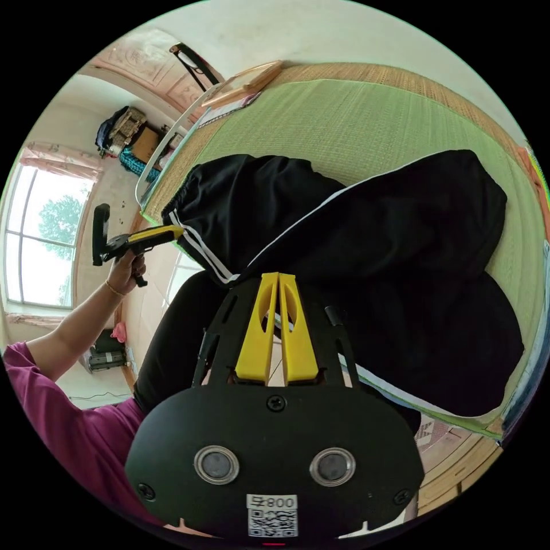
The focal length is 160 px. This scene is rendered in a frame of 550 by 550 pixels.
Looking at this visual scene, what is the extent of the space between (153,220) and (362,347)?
2.537 ft

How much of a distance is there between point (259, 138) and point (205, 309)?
462 mm

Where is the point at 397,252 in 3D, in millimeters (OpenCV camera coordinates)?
(145, -32, 163)

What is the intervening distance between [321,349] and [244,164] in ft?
1.139

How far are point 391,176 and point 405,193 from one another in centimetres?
3.4

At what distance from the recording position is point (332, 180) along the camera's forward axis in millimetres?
205

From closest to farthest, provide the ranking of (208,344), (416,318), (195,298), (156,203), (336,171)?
(208,344), (416,318), (336,171), (195,298), (156,203)

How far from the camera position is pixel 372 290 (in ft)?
0.617

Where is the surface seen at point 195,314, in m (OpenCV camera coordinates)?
(-0.180, 0.076, 0.318)

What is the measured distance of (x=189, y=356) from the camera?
0.287 metres

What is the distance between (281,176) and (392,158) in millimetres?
216

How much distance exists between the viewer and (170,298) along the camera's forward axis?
1336mm

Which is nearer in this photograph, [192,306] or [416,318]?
[416,318]

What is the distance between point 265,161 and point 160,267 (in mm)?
1774

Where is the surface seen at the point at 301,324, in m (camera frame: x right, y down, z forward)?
(0.012, 0.023, 0.080)

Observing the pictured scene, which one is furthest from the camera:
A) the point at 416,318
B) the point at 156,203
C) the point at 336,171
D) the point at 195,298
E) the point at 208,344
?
the point at 156,203

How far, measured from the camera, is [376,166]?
0.213 metres

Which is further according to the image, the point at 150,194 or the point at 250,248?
the point at 150,194

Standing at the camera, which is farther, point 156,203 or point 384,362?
point 156,203

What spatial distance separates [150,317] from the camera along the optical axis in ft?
5.002

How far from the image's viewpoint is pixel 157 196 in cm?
55.2

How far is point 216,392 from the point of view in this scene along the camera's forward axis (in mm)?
46

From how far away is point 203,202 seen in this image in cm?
33.7
